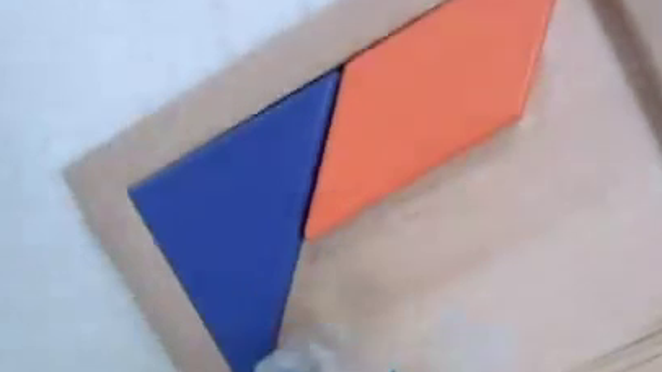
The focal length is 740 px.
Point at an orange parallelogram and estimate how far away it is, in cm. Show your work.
Pixel: (445, 82)
Endpoints: (404, 28), (474, 144)
Apparent size = √((474 - 404)² + (144 - 28)²) = 135 px
Physical size ≈ 2.4 cm
Depth = focal length · physical size / apparent size = 740 · 2.4 / 135 = 13.2 cm
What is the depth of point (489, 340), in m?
0.15
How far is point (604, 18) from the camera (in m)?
0.13
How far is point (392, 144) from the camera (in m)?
0.14
